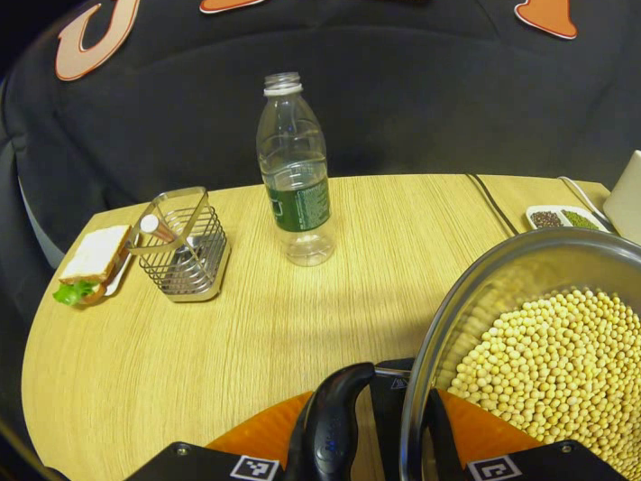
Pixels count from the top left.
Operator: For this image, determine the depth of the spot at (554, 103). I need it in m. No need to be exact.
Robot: Maybe 0.33m.
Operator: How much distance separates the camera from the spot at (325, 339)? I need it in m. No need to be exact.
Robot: 0.21m, roughly.
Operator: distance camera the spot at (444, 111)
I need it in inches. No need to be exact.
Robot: Its depth is about 15in.
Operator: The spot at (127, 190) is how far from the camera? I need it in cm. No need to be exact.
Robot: I'd estimate 51cm.
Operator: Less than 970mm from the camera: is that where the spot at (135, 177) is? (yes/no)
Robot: Yes
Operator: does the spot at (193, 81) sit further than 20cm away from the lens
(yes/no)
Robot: Yes
